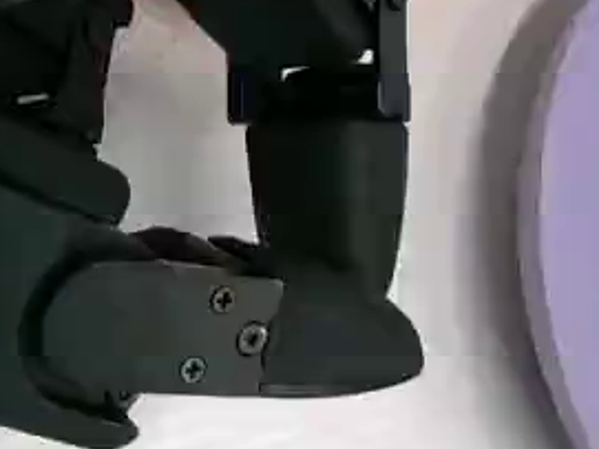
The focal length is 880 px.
Query: What is the depth value of the point at 544,171?
A: 16.3 inches B: 8.4 inches
Result: B
Query: Tell me how far into the scene the point at 520,202 sits, measured from the camera.
A: 16.6 inches B: 8.8 inches
Result: B
Query: Depth-wise, which is further back, the point at 124,379 or the point at 478,324?
A: the point at 478,324 B: the point at 124,379
Result: A
Query: I want the one farther from the camera, the point at 96,266 or the point at 591,228.
A: the point at 591,228 B: the point at 96,266
Result: A
Query: Give me the depth of the point at 522,282.
A: 4.2 inches B: 8.7 inches C: 2.0 inches D: 1.0 inches
Result: B
